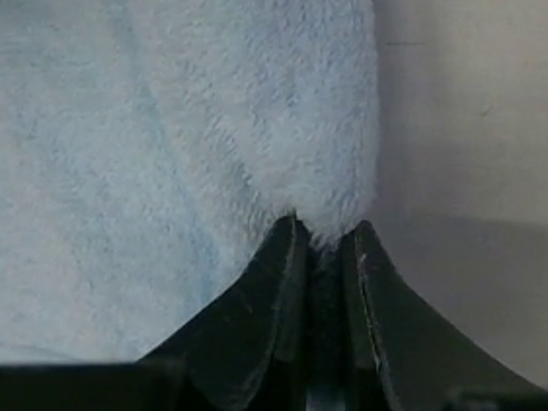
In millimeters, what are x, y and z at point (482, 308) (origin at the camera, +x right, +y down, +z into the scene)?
(42, 21, 153)

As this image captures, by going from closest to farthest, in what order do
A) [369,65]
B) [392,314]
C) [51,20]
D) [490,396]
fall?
[490,396]
[392,314]
[369,65]
[51,20]

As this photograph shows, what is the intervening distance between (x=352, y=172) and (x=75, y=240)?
68 mm

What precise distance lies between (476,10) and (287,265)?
0.197 feet

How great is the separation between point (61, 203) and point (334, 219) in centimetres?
6.6

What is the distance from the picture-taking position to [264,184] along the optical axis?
0.14 m

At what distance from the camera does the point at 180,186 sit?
6.14 inches

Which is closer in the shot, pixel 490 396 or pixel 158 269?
pixel 490 396

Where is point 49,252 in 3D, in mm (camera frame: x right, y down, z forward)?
(-50, 10, 176)

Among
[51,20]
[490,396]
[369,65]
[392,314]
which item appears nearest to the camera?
[490,396]

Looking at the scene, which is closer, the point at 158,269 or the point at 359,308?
the point at 359,308

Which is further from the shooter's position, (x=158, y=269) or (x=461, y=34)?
(x=158, y=269)

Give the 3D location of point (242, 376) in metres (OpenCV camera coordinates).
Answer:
(-0.003, 0.017, 0.077)

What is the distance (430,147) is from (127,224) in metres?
0.07

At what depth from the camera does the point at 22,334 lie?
0.19 m

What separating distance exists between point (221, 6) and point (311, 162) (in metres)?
0.03

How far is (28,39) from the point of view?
0.16m

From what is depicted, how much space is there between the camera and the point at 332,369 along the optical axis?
12.6 cm

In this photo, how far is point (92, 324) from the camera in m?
0.18

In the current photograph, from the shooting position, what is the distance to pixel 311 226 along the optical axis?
13.9 centimetres

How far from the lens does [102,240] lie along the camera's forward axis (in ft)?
0.56

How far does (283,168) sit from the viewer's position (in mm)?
140
